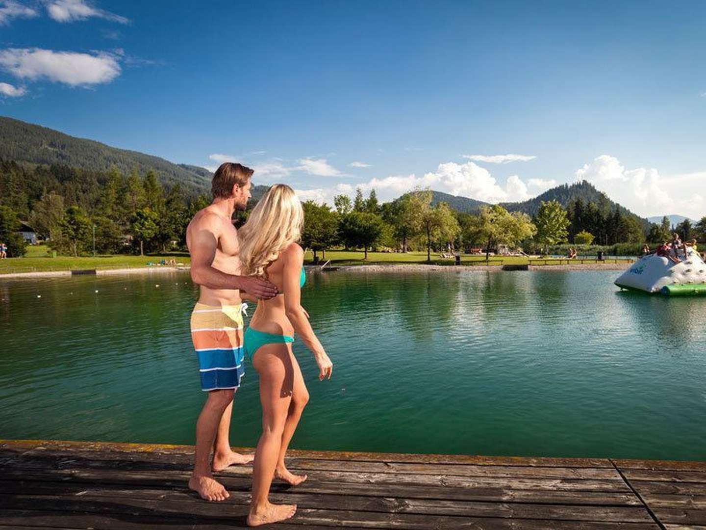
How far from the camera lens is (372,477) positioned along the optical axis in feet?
13.9

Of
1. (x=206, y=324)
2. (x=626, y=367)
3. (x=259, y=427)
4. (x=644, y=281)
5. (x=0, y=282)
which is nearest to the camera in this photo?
(x=206, y=324)

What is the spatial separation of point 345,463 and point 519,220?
7978 centimetres

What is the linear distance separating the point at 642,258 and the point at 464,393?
31.5 m

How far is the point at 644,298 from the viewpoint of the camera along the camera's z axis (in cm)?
2986

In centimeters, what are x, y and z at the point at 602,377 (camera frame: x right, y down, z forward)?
(706, 317, 1210)

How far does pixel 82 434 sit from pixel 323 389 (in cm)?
549

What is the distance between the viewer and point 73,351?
623 inches

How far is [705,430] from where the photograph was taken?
28.2 ft

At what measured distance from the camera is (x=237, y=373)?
13.9 feet

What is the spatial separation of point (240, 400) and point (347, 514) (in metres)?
7.75

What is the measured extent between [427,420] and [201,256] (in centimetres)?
692

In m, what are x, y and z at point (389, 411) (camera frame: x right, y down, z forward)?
(0.83, 3.34, 9.75)

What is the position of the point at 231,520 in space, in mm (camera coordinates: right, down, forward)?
(-1022, 2145, 3584)

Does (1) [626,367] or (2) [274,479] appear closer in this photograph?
(2) [274,479]

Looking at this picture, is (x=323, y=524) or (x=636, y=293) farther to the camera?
(x=636, y=293)

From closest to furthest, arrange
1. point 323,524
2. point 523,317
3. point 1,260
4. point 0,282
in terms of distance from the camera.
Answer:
1. point 323,524
2. point 523,317
3. point 0,282
4. point 1,260

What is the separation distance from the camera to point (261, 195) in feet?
13.1

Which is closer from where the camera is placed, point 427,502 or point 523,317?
point 427,502

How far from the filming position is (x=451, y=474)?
14.0ft

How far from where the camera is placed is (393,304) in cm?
2791

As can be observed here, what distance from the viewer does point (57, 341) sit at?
685 inches

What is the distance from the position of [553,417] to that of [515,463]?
5.54 m
